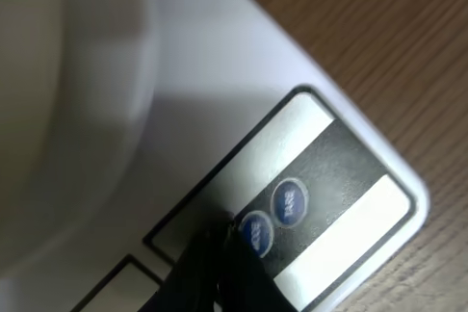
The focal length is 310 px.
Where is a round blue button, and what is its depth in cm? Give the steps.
Pixel: (255, 226)
Edges: (247, 215), (271, 245)
Span in pixels = sqrt((271 - 247)^2 + (245 - 215)^2) = 38 px
Real span ≈ 1.2 cm
Distance from the camera = focal length * real span / span in pixels = 310 * 1.2 / 38 = 9.8 cm
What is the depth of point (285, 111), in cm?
9.2
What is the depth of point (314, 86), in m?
0.091
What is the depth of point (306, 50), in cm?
11.1
